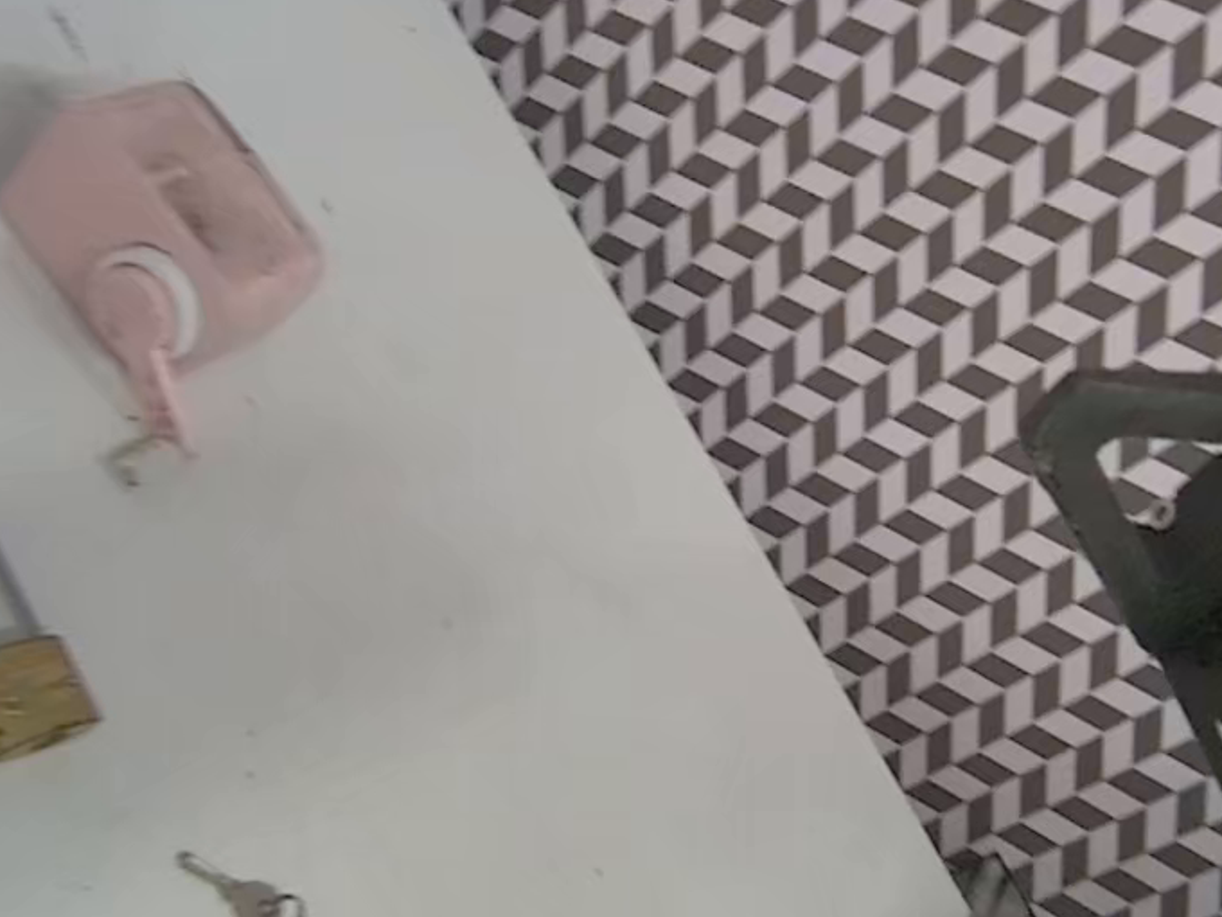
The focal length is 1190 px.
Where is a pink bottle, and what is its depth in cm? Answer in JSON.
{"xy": [148, 207], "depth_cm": 38.1}
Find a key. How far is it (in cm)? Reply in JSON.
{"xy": [268, 912], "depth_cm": 35.5}
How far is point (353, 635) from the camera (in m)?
0.434
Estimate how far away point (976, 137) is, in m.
0.703
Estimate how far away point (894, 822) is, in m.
0.703
